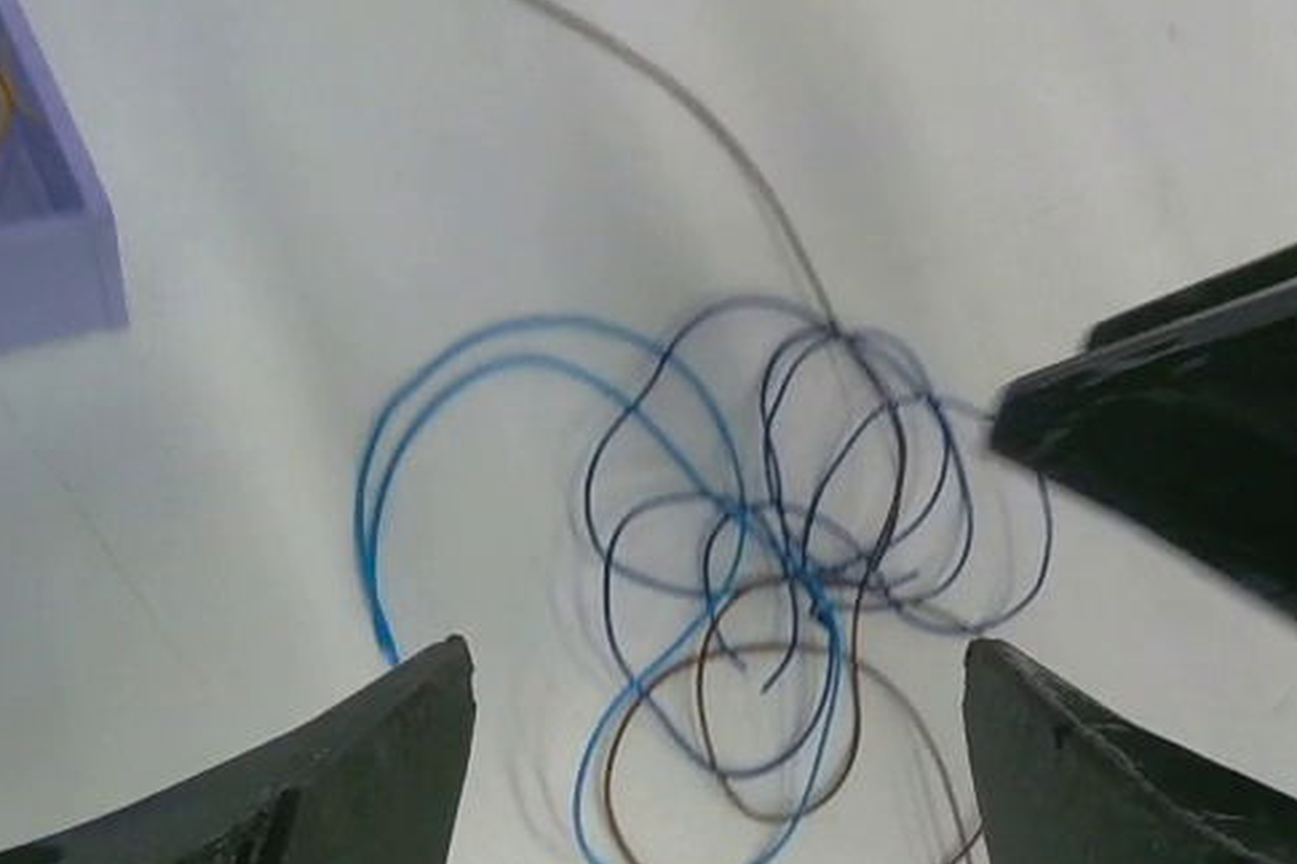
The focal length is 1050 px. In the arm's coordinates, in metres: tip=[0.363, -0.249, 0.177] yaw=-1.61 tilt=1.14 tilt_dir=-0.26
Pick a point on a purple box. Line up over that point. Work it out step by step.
Purple box: pixel (30, 274)
Spot straight below the gripper: (463, 714)
Error right in the picture: about -0.106 m
Error up in the picture: about 0.086 m
Picture right, in the arm's axes = (cos(yaw), sin(yaw)) = (cos(-1.61), sin(-1.61)) = (-0.039, -0.999)
Picture up, in the arm's axes = (-sin(yaw), cos(yaw)) = (0.999, -0.039)
Move = error right * picture right + error up * picture up = -0.106 * (-0.039, -0.999) + 0.086 * (0.999, -0.039) = (0.090, 0.103) m
New position = tip + move = (0.363, -0.249) + (0.090, 0.103) = (0.453, -0.146) m
Length of the move = sqrt(0.090^2 + 0.103^2) = 0.137 m
Lined up already (within 0.02 m)? 0.137 >= 0.02, so no
